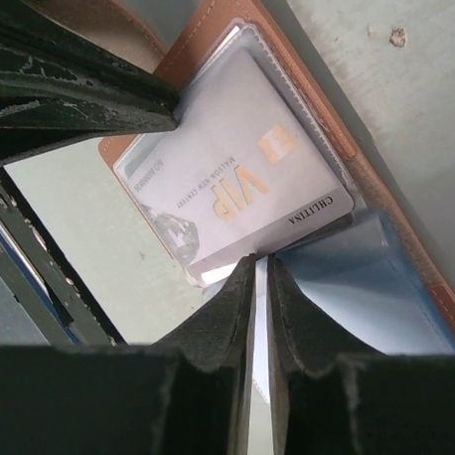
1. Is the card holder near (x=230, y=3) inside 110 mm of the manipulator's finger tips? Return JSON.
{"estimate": true}
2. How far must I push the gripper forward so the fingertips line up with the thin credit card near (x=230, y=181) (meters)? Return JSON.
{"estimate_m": 0.016}
